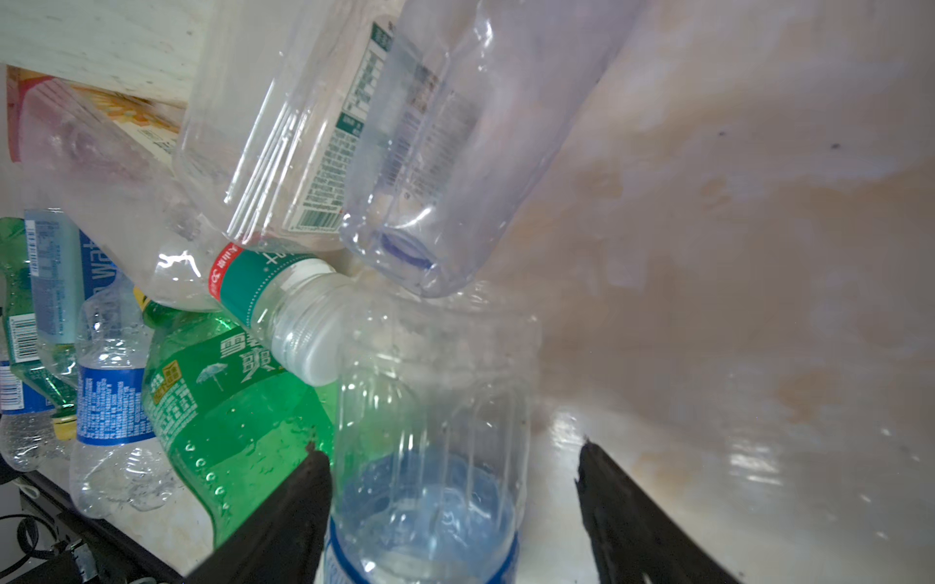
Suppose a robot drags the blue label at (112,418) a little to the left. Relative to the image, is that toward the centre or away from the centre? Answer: Away from the centre.
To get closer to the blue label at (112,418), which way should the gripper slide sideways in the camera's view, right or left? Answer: Left.
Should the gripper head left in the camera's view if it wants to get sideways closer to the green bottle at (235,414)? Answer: Yes.
